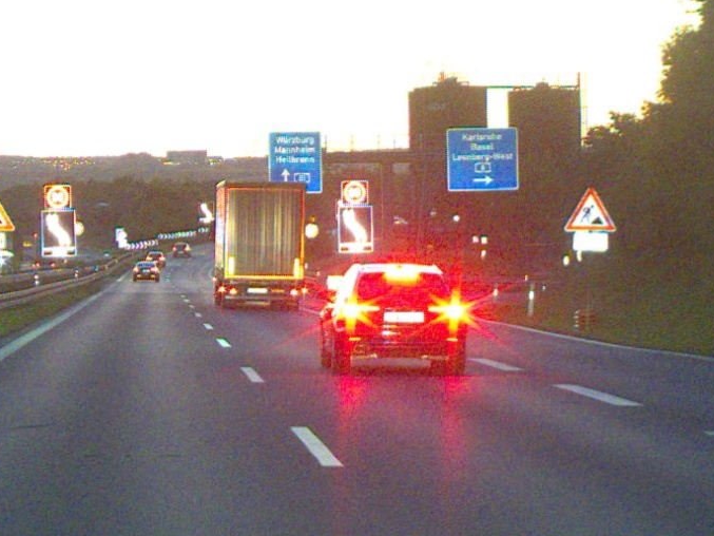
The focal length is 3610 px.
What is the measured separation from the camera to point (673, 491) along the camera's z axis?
23.6 meters

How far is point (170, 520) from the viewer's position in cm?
2062

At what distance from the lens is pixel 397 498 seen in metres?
22.6

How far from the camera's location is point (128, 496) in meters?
22.9

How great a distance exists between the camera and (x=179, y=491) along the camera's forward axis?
23303 millimetres

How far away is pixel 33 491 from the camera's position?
75.6 feet

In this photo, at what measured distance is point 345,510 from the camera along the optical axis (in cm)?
2159

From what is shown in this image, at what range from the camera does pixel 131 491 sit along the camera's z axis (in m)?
23.2

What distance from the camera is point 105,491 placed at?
23231mm
